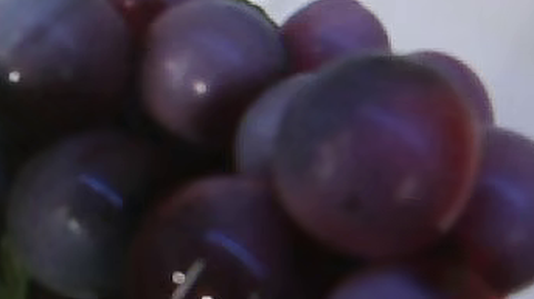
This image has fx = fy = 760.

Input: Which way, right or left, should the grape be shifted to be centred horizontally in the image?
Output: Left
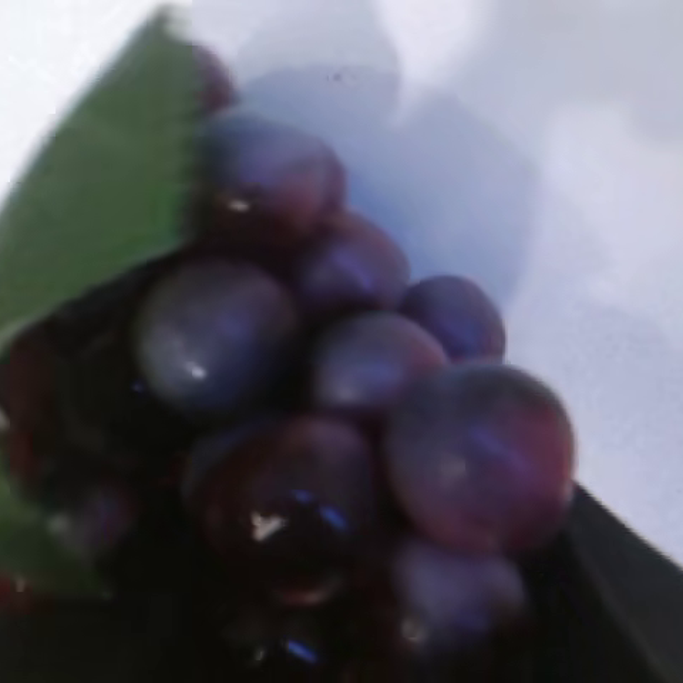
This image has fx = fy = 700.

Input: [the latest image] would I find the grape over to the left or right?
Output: Right
